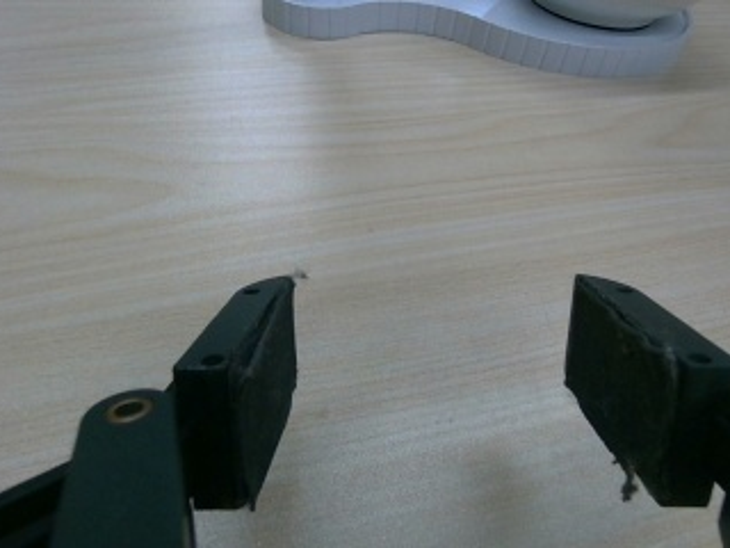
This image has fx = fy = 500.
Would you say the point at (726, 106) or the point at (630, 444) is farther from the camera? The point at (726, 106).
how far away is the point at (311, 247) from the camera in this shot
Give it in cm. 15.8 cm.
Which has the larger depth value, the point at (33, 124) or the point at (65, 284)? The point at (33, 124).
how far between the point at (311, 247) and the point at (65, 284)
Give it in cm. 7.0 cm.
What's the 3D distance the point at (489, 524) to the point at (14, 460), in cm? 10.5 cm.
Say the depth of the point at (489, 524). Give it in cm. 10.5 cm.
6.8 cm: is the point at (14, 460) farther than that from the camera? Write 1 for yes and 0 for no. 1
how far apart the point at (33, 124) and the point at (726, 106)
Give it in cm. 32.5 cm.
